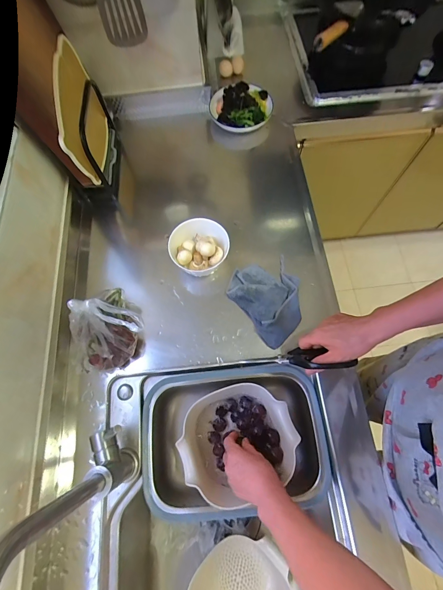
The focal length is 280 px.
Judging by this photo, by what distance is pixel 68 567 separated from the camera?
469mm

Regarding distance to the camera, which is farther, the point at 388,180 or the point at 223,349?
the point at 388,180

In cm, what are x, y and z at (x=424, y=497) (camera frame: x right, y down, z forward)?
(24.6, 24.5, 34.4)

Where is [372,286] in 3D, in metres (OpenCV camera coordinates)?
(0.769, -0.044, 1.452)

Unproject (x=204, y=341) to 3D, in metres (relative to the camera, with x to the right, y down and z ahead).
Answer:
(-0.036, 0.098, 0.596)

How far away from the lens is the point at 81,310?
1.562 feet

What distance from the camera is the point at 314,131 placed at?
2.748ft

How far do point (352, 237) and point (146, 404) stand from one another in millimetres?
1366

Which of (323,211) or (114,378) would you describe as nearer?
(114,378)

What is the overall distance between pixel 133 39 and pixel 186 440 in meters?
0.769

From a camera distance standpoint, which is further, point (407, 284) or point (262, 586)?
point (407, 284)

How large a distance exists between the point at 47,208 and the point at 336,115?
0.916m

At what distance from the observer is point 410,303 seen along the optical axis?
40.4 centimetres

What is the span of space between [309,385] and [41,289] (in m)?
0.559

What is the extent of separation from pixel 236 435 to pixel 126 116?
2.927 feet

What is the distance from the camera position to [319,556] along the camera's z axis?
1.019 feet

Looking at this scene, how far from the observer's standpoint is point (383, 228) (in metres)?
1.472

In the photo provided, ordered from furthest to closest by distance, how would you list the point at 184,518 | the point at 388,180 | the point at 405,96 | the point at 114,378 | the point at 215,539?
the point at 388,180
the point at 405,96
the point at 215,539
the point at 114,378
the point at 184,518

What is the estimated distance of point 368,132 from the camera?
88.9 cm

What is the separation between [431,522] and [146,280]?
3.156 ft

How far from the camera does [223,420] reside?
601 mm

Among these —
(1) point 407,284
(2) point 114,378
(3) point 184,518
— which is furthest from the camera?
(1) point 407,284

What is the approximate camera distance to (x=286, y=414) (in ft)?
1.806
